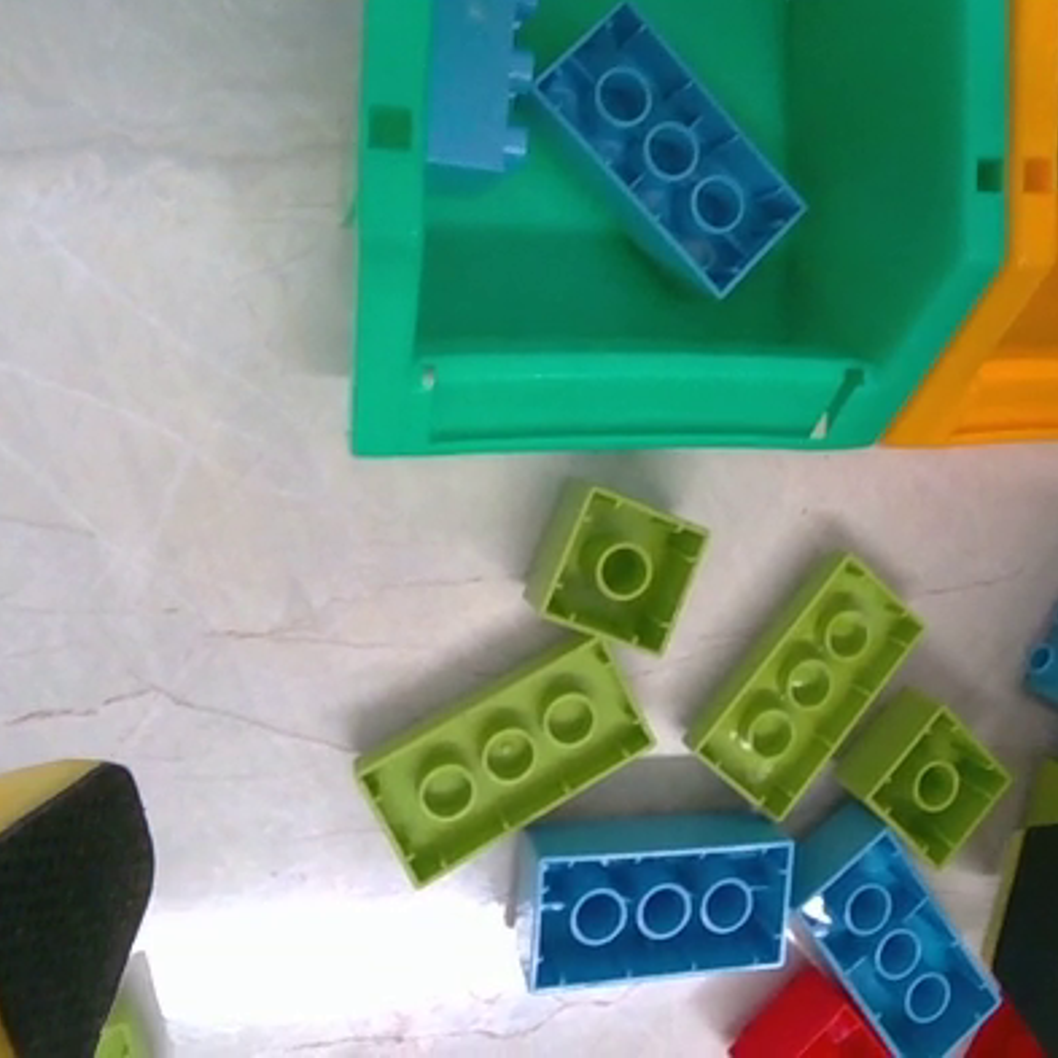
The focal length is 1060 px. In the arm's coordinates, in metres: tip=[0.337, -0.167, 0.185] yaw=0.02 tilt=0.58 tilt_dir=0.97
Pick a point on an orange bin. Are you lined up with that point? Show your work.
Orange bin: pixel (1035, 65)
Where the gripper would land: (410, 573)
Offset right in the picture ≈ 0.107 m
Offset up in the picture ≈ 0.102 m
Picture right, in the arm's axes = (cos(yaw), sin(yaw)) = (cos(0.02), sin(0.02)) = (1.000, 0.020)
Picture up, in the arm's axes = (-sin(yaw), cos(yaw)) = (-0.020, 1.000)
Move = offset right × picture right + offset up × picture up = 0.107 × (1.000, 0.020) + 0.102 × (-0.020, 1.000) = (0.105, 0.104) m
Target = tip + move = (0.337, -0.167) + (0.105, 0.104) = (0.442, -0.063) m
Distance to move = √(0.105² + 0.104²) = 0.148 m
Lined up (within 0.02 m)? 0.148 ≥ 0.02, so no
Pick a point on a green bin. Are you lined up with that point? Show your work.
Green bin: pixel (389, 170)
Where the gripper would land: (410, 573)
Offset right in the picture ≈ -0.013 m
Offset up in the picture ≈ 0.075 m
Picture right, in the arm's axes = (cos(yaw), sin(yaw)) = (cos(0.02), sin(0.02)) = (1.000, 0.020)
Picture up, in the arm's axes = (-sin(yaw), cos(yaw)) = (-0.020, 1.000)
Move = offset right × picture right + offset up × picture up = -0.013 × (1.000, 0.020) + 0.075 × (-0.020, 1.000) = (-0.014, 0.075) m
Target = tip + move = (0.337, -0.167) + (-0.014, 0.075) = (0.323, -0.092) m
Distance to move = √((-0.014)² + 0.075²) = 0.076 m
Lined up (within 0.02 m)? 0.076 ≥ 0.02, so no
